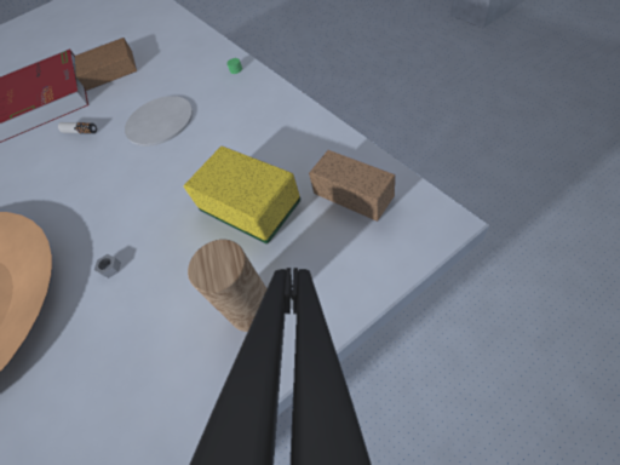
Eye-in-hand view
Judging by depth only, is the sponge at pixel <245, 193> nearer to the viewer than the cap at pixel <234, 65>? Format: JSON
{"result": true}
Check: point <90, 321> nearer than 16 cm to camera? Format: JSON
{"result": false}
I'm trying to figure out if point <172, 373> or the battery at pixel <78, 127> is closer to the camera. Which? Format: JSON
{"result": "point <172, 373>"}
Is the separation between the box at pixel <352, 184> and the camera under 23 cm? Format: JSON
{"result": false}
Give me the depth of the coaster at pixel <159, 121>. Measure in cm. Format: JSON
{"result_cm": 47.4}
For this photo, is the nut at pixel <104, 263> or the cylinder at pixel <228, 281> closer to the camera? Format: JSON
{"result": "cylinder"}
